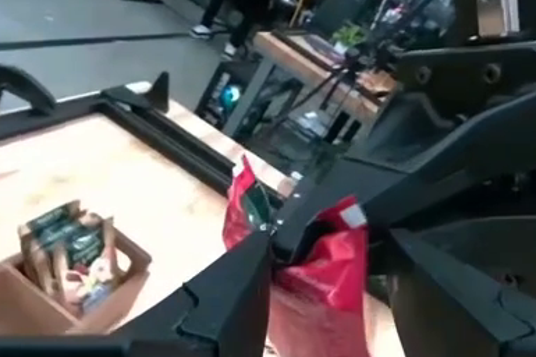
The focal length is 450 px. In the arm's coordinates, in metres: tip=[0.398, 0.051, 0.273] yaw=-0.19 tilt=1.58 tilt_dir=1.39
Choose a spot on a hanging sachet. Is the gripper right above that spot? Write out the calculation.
Hanging sachet: at (315, 322)
Spot straight below the gripper: (332, 251)
Offset right in the picture ≈ 0.002 m
Offset up in the picture ≈ -0.014 m
Picture right, in the arm's axes = (cos(yaw), sin(yaw)) = (cos(-0.19), sin(-0.19)) = (0.982, -0.189)
Picture up, in the arm's axes = (-sin(yaw), cos(yaw)) = (0.189, 0.982)
Move = offset right × picture right + offset up × picture up = 0.002 × (0.982, -0.189) + (-0.014) × (0.189, 0.982) = (-0.001, -0.014) m
Goal = tip + move = (0.398, 0.051) + (-0.001, -0.014) = (0.397, 0.037) m
Distance to move = √((-0.001)² + (-0.014)²) = 0.014 m
Lined up (within 0.02 m)? 0.014 < 0.02, so yes
